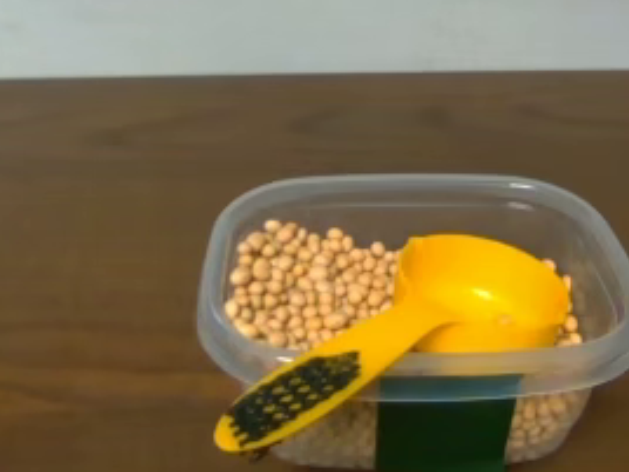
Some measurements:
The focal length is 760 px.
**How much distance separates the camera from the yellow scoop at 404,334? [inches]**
9.6 inches.

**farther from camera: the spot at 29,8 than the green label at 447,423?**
Yep.

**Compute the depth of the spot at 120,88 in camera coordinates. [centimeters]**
59.3 centimeters.

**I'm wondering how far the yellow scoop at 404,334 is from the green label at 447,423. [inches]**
1.7 inches.

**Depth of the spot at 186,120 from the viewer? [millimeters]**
546 millimeters.

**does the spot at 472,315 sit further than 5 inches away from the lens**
Yep.

